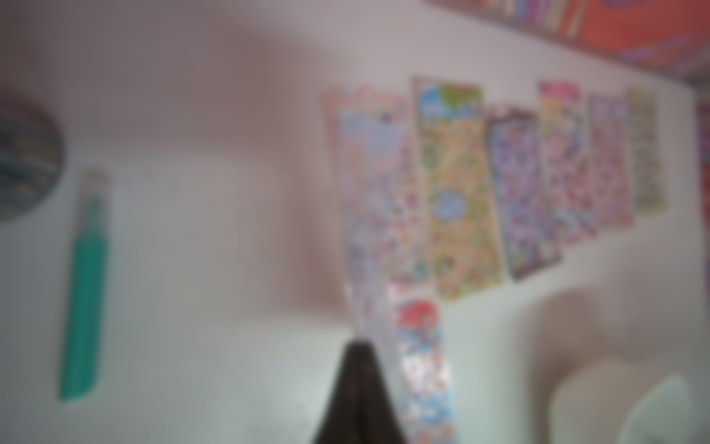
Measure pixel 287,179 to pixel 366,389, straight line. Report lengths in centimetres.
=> approx. 17.6 cm
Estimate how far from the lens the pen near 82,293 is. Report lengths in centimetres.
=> approx. 15.9 cm
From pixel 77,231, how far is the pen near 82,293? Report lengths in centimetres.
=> approx. 3.8 cm
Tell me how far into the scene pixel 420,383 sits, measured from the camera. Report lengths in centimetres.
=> approx. 25.9 cm
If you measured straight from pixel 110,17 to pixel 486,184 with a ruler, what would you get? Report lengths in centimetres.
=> approx. 36.5 cm
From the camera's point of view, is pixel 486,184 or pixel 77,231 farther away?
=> pixel 486,184
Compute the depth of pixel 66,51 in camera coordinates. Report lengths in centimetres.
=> approx. 16.6 cm
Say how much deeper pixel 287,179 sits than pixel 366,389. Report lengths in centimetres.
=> approx. 14.6 cm
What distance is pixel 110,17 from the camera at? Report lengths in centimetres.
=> approx. 17.5 cm
